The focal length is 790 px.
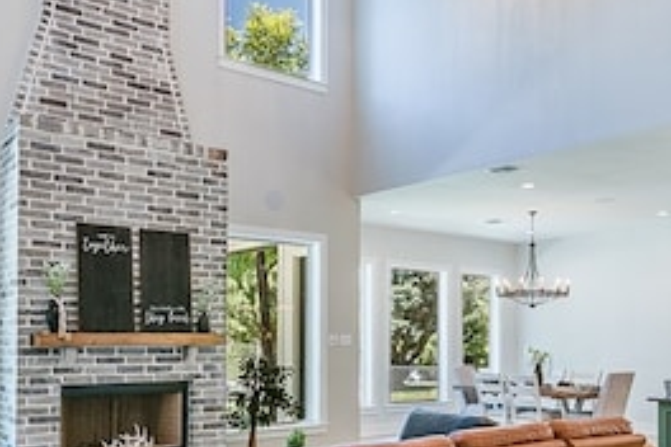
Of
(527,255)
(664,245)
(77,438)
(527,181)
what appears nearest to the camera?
(77,438)

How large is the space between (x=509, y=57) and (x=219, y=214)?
3.05m

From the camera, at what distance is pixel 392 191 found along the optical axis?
29.1ft

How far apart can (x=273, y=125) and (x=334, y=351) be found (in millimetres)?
2590

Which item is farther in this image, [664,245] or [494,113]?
[664,245]

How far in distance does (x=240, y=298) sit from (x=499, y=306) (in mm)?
5876

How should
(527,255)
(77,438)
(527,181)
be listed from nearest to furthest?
1. (77,438)
2. (527,181)
3. (527,255)

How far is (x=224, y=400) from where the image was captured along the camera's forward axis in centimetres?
728

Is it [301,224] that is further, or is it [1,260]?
[301,224]

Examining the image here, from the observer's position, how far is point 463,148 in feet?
25.5

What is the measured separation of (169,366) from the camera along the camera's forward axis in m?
7.05

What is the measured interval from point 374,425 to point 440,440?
26.8 feet

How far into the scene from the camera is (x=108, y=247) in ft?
22.6

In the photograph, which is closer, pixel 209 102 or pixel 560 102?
pixel 560 102

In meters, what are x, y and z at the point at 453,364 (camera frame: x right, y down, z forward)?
(1.88, 2.24, 12.14)

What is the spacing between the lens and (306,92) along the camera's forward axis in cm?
904

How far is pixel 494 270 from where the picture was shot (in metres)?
13.1

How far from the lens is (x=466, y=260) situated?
12665 millimetres

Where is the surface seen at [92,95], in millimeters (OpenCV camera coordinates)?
(-2126, -1096, 7364)

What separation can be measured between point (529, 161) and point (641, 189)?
7.05ft

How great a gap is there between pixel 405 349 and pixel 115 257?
5907 mm

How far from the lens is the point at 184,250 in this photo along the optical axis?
288 inches

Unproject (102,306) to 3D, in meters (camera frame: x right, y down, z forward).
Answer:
(-1.95, 0.72, 6.77)
